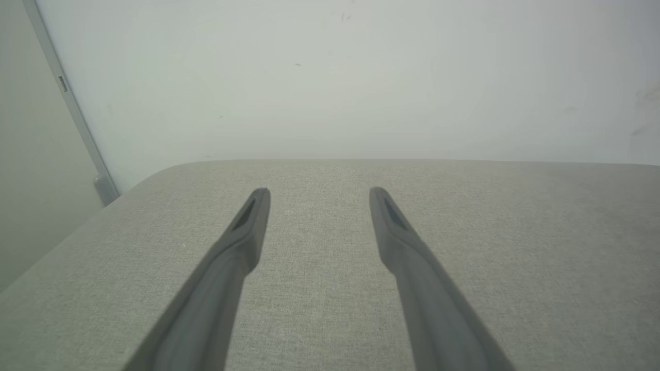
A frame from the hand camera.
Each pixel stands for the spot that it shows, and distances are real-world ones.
Going straight from point column 267, row 282 to point column 361, row 213 covers 5.6 in.
Measured from the camera, the closer of point column 267, row 282 and point column 218, row 110 is point column 267, row 282.
Relative to the camera, point column 55, row 117 sits at a depth of 23.3 in.
In terms of distance to the camera, between point column 284, row 288 and point column 361, row 213 the larger belongs to point column 361, row 213.
Point column 510, row 274 lies at roughly 9.4 in from the camera.
The picture puts point column 506, row 254 at a depth of 10.2 in.
From point column 55, row 117 to point column 218, row 110 it is 16.1 in.
Point column 510, row 274 lies at a distance from point column 506, row 254 of about 1.1 in.
